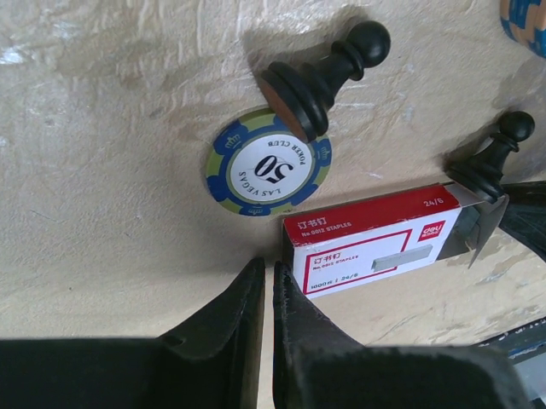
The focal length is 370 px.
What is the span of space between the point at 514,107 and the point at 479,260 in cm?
11.2

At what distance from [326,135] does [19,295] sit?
113 millimetres

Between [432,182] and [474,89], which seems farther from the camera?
[432,182]

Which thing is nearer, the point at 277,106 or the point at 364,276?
the point at 277,106

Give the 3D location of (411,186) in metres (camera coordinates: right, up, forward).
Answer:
(0.055, 0.007, 0.142)

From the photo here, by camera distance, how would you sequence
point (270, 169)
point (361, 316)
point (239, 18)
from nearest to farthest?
point (239, 18) < point (270, 169) < point (361, 316)

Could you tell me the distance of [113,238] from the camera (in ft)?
0.388

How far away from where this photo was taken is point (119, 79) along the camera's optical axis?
0.279ft

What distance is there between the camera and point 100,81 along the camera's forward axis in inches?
3.32

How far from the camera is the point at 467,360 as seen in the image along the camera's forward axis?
3.1 centimetres

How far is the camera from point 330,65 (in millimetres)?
86

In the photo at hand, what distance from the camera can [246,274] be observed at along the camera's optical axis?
0.407ft

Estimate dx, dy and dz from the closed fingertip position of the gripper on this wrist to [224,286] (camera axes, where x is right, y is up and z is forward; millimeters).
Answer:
(-19, -9, 5)

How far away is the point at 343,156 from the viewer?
4.76 inches

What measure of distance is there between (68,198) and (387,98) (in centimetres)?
9.6

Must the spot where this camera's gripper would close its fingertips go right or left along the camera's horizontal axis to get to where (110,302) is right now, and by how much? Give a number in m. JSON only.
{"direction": "left", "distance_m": 0.060}

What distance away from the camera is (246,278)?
0.392ft

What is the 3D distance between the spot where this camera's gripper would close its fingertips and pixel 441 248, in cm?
7.3

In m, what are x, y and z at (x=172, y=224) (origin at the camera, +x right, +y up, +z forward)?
(-0.033, -0.007, 0.121)

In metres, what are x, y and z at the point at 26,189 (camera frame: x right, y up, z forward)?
(-0.065, 0.004, 0.098)

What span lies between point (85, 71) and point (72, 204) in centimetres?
4.0

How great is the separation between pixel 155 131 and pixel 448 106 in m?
0.092

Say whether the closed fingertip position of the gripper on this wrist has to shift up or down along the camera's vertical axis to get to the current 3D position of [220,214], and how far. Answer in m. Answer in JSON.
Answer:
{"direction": "up", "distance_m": 0.022}

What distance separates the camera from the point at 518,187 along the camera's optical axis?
142mm

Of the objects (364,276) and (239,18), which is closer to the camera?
(239,18)

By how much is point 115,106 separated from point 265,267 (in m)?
0.088

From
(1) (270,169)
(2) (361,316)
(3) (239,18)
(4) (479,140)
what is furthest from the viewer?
(2) (361,316)
